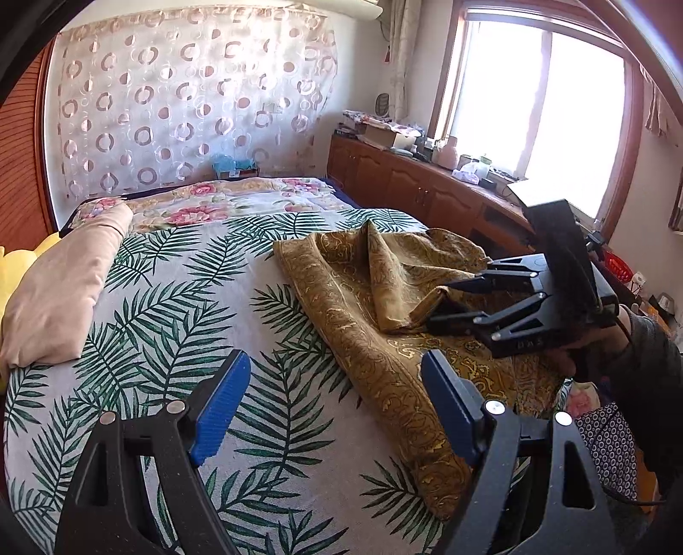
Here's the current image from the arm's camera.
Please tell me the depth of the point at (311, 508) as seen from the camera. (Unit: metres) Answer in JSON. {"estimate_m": 0.121}
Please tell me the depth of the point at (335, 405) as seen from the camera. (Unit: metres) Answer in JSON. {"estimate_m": 0.184}
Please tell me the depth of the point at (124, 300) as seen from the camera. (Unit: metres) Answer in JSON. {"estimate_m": 0.214}
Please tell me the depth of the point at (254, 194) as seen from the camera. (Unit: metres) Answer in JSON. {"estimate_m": 1.172}
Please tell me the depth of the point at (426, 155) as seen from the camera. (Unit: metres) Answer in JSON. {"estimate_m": 1.651}
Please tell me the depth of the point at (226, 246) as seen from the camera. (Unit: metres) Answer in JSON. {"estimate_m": 0.317}
